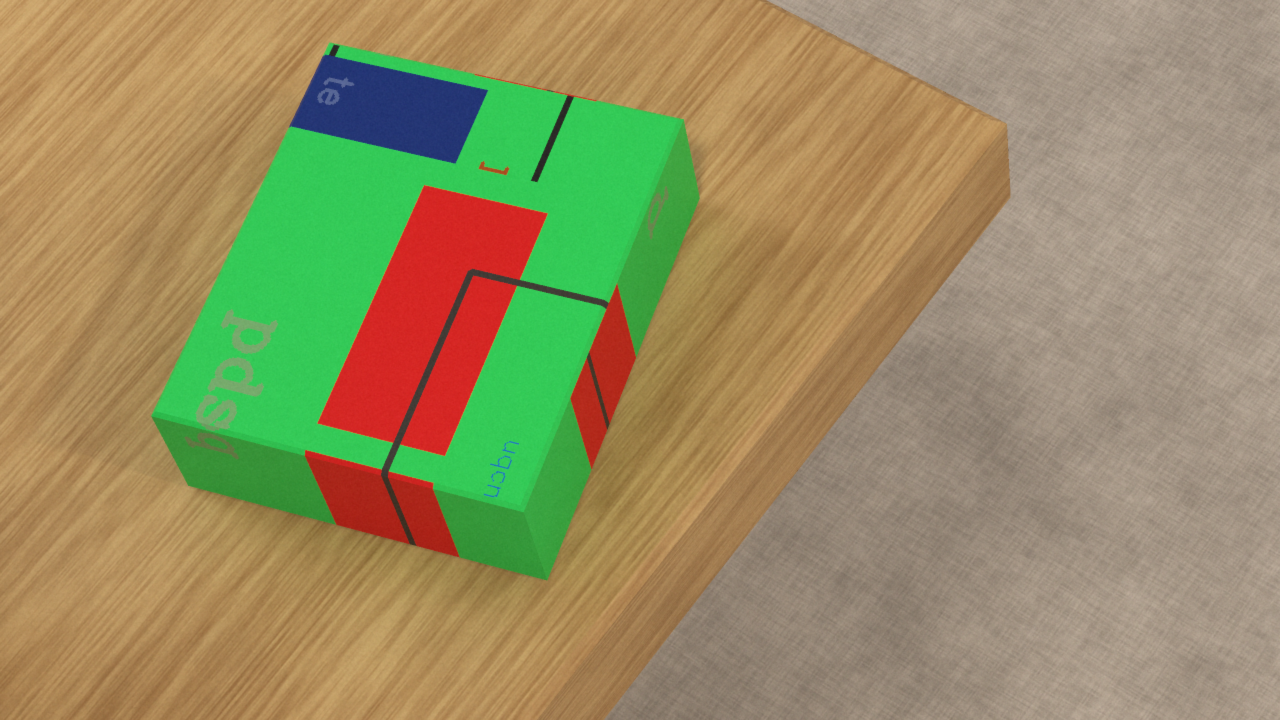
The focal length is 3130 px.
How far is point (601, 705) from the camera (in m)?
0.58
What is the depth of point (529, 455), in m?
0.55
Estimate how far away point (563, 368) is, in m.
0.56
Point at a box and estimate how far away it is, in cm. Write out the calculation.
Pixel: (432, 308)
Edge pixels: (338, 524), (514, 83)
Size in pixels = √((514 - 338)² + (524 - 83)²) = 475 px
Actual size ≈ 9.0 cm
Distance from the camera = focal length · actual size / size in pixels = 3130 · 9.0 / 475 = 59.3 cm
